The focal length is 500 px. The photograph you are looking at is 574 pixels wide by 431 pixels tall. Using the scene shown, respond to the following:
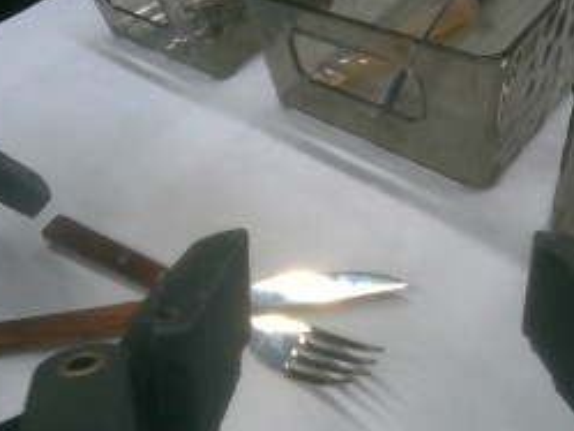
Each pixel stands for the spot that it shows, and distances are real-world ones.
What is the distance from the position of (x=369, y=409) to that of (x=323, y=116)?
169 mm

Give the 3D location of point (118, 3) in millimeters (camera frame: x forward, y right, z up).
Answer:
(389, -123, 157)

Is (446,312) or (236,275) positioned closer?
(236,275)

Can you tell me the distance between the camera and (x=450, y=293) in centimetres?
20.9

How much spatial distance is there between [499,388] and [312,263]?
0.325 ft

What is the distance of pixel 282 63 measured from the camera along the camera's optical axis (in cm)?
28.9

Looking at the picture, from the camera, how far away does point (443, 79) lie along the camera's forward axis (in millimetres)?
204

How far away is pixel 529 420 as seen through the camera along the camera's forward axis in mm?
169

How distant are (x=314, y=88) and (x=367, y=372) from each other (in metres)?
0.16

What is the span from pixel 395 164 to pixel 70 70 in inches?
11.15

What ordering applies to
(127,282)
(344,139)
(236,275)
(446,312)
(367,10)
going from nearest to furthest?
(236,275), (446,312), (127,282), (344,139), (367,10)

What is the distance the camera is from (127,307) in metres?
0.23

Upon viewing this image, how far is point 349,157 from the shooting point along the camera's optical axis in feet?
0.91

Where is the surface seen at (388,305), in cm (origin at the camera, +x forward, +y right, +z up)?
(21.3, 4.4, -3.9)

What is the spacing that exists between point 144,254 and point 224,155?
2.99 inches

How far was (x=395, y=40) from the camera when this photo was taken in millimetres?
209

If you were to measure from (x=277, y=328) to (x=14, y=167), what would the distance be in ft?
0.46

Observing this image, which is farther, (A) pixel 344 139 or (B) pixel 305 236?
(A) pixel 344 139

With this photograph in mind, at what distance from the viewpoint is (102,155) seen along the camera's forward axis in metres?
0.33

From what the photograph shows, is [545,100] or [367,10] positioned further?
[367,10]

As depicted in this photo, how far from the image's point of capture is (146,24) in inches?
14.79

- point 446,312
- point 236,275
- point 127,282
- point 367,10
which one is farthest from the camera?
point 367,10

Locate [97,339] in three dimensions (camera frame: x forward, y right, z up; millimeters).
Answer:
(237, -85, -57)
